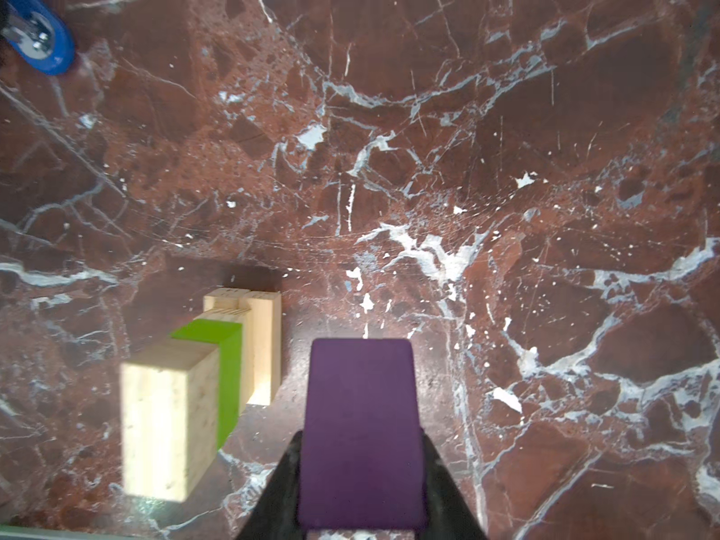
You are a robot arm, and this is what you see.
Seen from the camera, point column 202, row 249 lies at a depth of 0.241 m.
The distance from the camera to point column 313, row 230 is 0.234 m.
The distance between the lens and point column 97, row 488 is 0.277 m.
